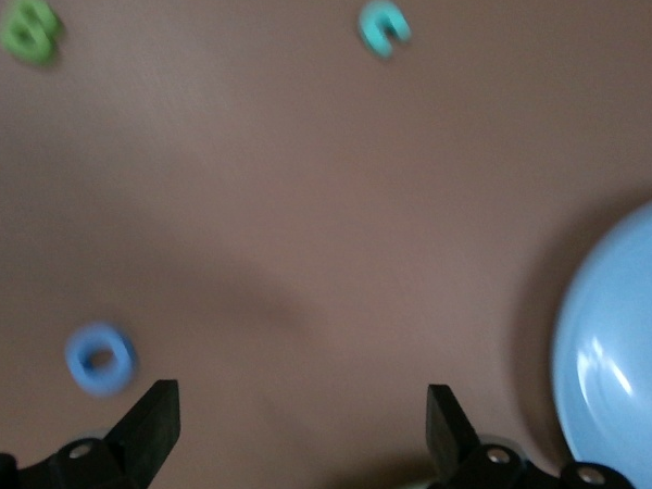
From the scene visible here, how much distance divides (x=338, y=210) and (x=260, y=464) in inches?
5.94

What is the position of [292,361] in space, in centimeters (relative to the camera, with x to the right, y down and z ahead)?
(-1.9, 6.6, 23.9)

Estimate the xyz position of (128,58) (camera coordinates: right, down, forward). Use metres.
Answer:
(-0.109, -0.103, 0.233)

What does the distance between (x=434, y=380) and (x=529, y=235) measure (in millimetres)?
103

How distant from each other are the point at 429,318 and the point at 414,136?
10.7 cm

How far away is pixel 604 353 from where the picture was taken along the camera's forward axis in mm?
247

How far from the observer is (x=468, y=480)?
94 millimetres

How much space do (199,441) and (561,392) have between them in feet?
0.671

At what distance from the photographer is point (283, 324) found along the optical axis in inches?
9.40

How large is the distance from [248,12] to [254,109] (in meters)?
0.055

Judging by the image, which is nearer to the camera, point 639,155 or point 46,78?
point 46,78

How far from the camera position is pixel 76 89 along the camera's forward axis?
231 millimetres

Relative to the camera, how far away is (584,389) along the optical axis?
242 mm

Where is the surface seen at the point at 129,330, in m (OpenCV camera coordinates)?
(-0.108, 0.048, 0.233)

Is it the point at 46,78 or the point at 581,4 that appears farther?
the point at 581,4

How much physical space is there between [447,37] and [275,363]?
21.4 centimetres

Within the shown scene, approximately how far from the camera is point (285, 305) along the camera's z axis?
23.9cm

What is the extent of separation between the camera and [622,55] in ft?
0.829

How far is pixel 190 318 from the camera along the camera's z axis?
0.235m

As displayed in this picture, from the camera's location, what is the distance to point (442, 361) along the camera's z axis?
0.245m
